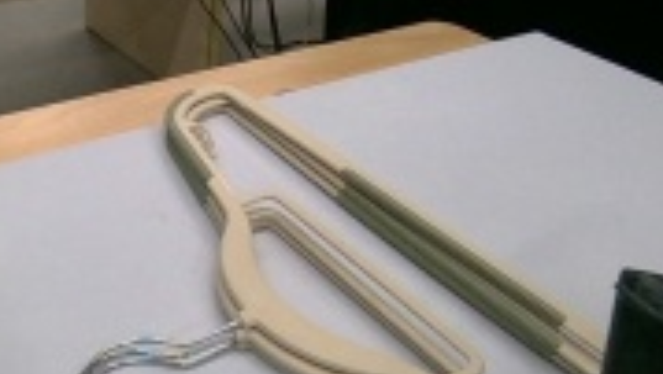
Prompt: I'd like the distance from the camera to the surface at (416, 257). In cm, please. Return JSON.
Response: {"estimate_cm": 43.3}

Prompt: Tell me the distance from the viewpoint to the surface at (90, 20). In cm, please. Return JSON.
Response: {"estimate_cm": 215.8}

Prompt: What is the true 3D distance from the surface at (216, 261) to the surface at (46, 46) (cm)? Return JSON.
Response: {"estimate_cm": 182.8}

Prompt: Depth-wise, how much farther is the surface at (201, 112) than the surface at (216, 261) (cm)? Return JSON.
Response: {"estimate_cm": 12.4}

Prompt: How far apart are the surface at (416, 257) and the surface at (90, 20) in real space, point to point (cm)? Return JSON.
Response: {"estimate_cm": 192.5}

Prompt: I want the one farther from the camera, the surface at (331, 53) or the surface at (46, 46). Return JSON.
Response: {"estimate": "surface at (46, 46)"}

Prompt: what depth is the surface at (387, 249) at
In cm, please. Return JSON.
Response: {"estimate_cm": 44.3}

